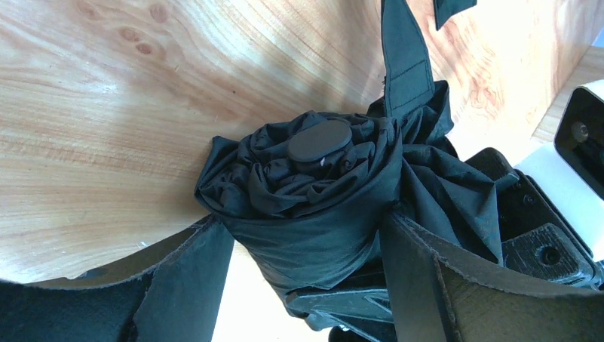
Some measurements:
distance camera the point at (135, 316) Close to 0.064 m.
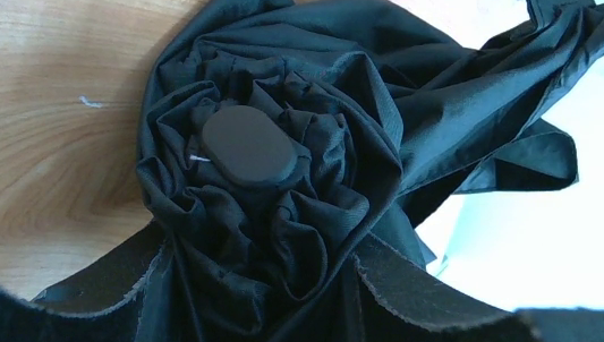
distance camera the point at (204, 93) Close to 0.121 m.
